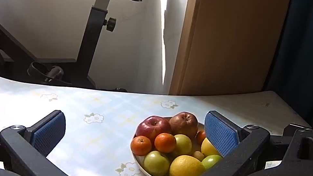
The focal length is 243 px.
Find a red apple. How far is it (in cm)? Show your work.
Position in the image: (153, 125)
Edge pixels: (137, 136), (168, 120)
Size in pixels = sqrt((168 - 137)^2 + (136 - 120)^2) = 35 px
Actual size ≈ 6.6 cm
Depth = focal length * actual size / size in pixels = 243 * 6.6 / 35 = 45.8 cm
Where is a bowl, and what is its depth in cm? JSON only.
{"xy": [143, 169], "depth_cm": 38.2}
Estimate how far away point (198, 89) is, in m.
0.698
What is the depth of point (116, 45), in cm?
127.0
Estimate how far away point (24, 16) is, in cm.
113.9
